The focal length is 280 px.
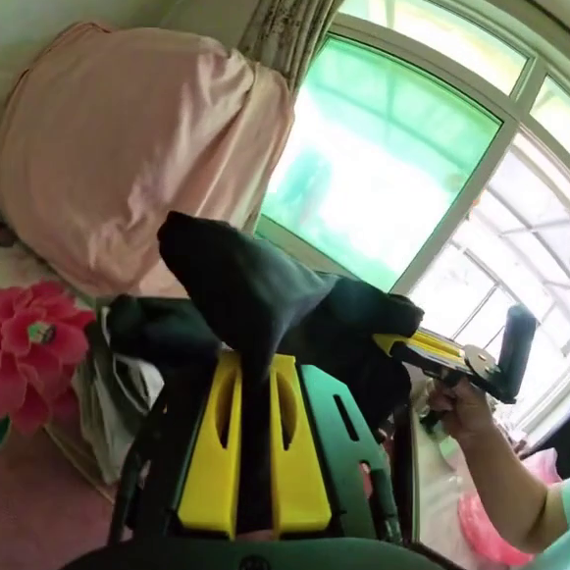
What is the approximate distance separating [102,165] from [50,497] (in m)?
0.674

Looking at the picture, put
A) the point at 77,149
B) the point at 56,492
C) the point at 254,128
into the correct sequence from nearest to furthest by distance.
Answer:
1. the point at 56,492
2. the point at 77,149
3. the point at 254,128

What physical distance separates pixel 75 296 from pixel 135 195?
0.964 ft

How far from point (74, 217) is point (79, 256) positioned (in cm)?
10.3

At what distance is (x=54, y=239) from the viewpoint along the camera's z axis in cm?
57.1

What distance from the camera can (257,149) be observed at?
2.573ft

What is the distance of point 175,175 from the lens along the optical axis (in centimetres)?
61.9

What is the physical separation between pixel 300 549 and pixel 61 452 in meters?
0.470

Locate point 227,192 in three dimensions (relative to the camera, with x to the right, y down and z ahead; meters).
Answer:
(-0.157, -0.267, 0.772)

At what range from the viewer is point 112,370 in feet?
1.201

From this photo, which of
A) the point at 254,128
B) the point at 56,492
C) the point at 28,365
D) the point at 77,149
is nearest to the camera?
the point at 56,492

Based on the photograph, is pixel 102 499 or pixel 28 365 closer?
pixel 102 499

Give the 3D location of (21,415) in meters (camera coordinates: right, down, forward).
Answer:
(-0.436, 0.184, 0.286)

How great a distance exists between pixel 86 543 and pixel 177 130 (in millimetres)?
772

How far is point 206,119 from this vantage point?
598 mm

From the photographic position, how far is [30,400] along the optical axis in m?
0.317

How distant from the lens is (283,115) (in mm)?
778

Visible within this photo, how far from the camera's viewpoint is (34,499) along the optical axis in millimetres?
197

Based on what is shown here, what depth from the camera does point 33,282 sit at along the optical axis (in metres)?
0.538

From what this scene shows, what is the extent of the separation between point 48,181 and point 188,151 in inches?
14.67

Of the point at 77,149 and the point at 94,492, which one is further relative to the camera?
the point at 77,149

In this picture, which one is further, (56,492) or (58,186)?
(58,186)

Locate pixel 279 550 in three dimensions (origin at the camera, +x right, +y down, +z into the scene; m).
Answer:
(0.000, 0.052, 0.038)
